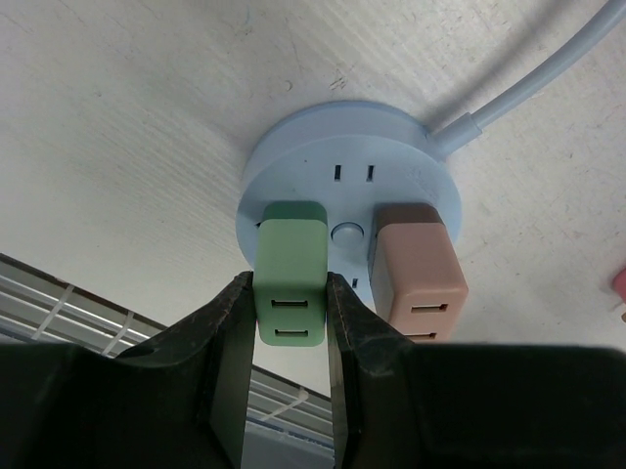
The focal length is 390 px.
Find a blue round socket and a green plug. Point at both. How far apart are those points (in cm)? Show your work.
Blue round socket: at (342, 137), depth: about 14.1 cm
Green plug: at (290, 264), depth: about 13.7 cm
Difference across the image: about 5.0 cm
Depth difference = 14.1 - 13.7 = 0.4 cm
Straight-line distance = sqrt(difference across the image^2 + depth difference^2) = sqrt(5.0^2 + 0.4^2) = 5.0 cm
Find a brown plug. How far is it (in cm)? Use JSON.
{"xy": [419, 259], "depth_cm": 13.7}
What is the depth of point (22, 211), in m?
0.203
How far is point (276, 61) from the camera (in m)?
0.150
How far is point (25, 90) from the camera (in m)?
0.158
